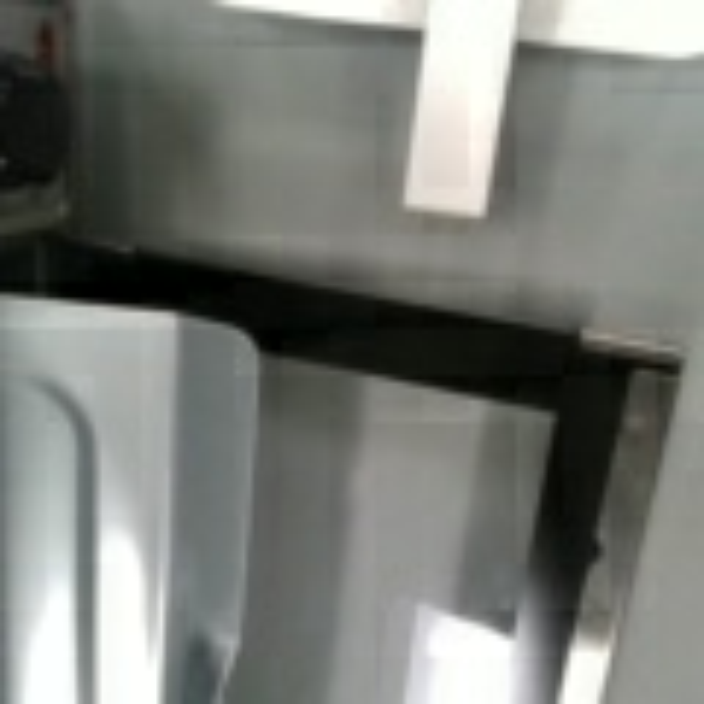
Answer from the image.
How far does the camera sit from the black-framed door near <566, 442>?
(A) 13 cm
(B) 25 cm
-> B
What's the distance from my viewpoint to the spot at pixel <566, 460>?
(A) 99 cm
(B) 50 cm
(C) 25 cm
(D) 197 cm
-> C
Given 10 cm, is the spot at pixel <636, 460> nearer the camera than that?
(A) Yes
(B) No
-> B
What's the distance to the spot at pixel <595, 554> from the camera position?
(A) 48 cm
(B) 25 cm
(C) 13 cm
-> B
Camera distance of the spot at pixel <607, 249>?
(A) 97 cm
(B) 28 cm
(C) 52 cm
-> B
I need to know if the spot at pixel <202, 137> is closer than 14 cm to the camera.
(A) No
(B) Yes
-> A
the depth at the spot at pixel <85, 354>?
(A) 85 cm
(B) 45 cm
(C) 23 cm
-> C
